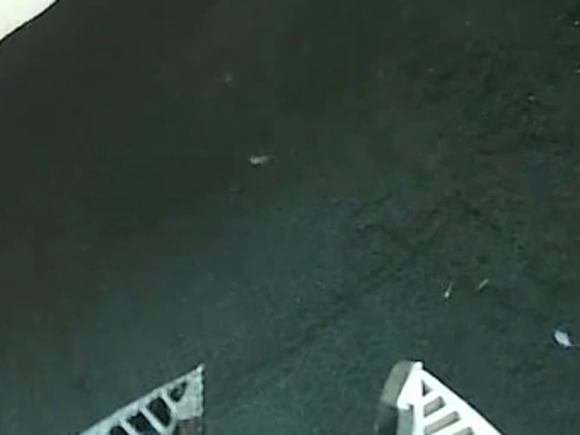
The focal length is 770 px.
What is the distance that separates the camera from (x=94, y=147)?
1.419 ft

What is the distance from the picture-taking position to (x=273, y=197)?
355mm

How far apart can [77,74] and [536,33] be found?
0.874 ft

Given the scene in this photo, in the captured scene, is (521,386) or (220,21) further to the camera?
(220,21)

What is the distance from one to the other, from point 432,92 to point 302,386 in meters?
0.14

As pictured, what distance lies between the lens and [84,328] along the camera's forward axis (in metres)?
0.38

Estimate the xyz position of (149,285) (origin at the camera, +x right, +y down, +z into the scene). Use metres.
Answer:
(-0.069, 0.033, 0.373)

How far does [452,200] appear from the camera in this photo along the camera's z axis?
31.1 cm

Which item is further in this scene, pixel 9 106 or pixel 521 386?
pixel 9 106

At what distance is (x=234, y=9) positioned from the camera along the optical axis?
418 mm

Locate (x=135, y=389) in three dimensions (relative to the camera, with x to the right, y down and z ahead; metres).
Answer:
(-0.072, 0.080, 0.351)

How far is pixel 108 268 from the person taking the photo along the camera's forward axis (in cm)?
39.1

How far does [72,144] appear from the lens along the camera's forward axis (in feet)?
1.45

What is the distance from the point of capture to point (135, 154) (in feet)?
1.36

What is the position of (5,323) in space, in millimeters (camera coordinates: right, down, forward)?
(-154, 57, 412)

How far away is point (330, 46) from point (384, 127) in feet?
0.19

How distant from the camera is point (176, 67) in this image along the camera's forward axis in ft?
1.39

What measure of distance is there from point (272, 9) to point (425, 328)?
7.62 inches

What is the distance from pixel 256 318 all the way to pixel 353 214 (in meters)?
0.06

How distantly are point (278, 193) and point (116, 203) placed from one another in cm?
10.0

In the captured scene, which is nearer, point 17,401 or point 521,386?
point 521,386
